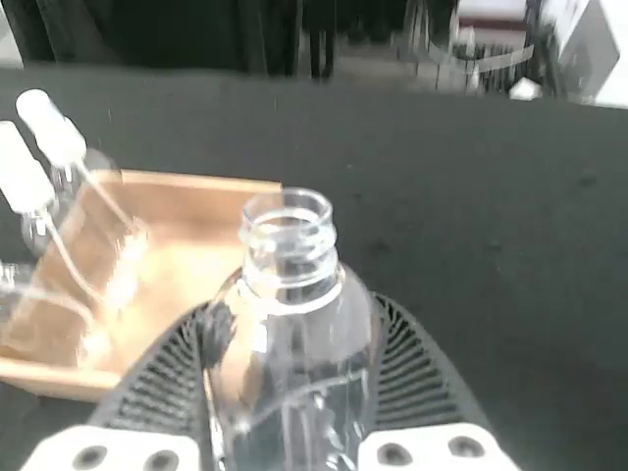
[request] Distance from camera to the spot at (574, 238): does it exceed 50 centimeters? Answer yes or no.
[reply] no
[request] distance from the spot at (123, 348) to the spot at (431, 320)? No need to be exact.
[reply] 21 centimeters
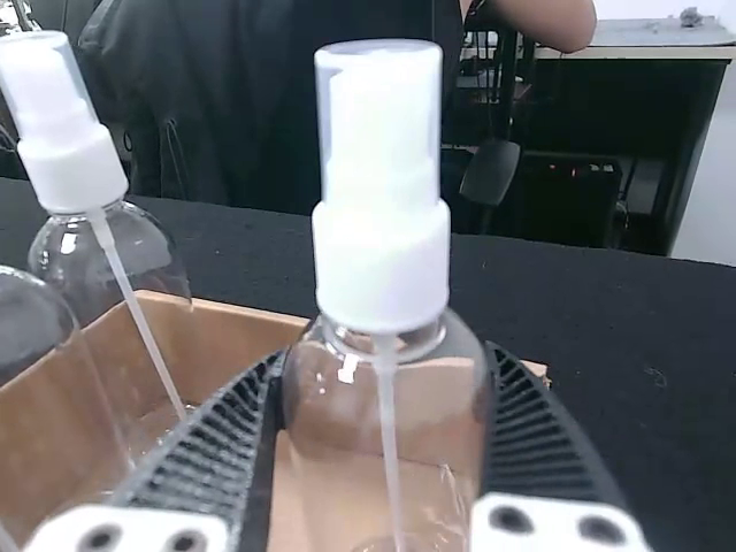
[request] Distance from camera to the spot at (211, 351): does it exceed 40 centimeters? Answer yes or no.
[reply] no
[request] distance from the spot at (639, 408) to the spot at (47, 298)? No need to be exact.
[reply] 20 centimeters
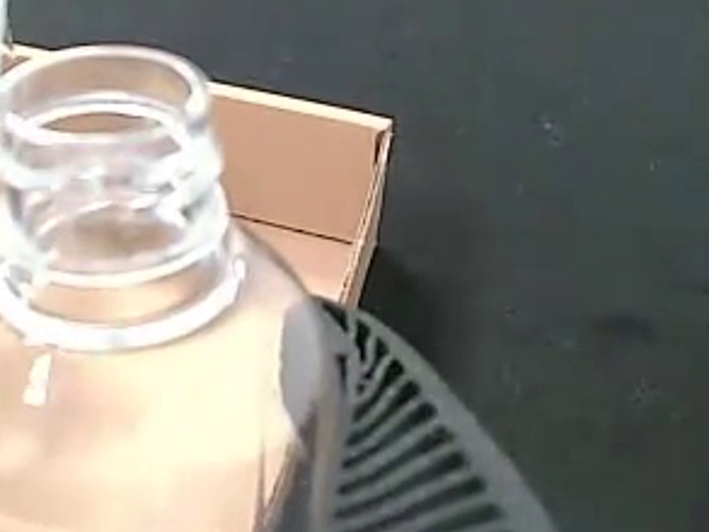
[request] Distance from camera to the cardboard box seen at (318, 180): does it exceed 20 centimeters? Answer yes or no.
[reply] yes
[request] distance from the cardboard box seen at (318, 180) to the spot at (356, 143)? No need to be exact.
[reply] 2 centimeters
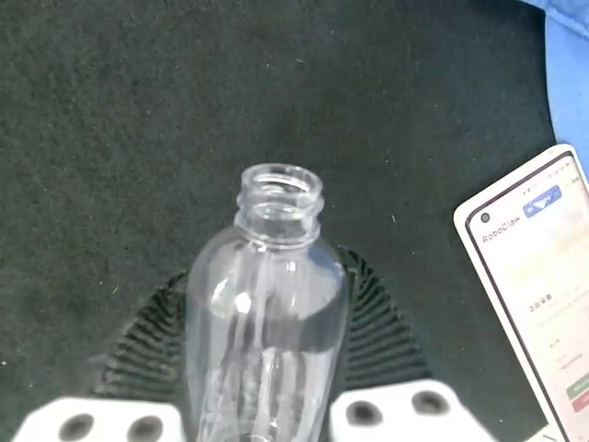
[request] Distance from camera to the spot at (449, 293): does it exceed 10 centimeters? Answer yes or no.
[reply] yes
[request] distance from the spot at (490, 43) to the spot at (173, 165)? No need to be exact.
[reply] 16 centimeters
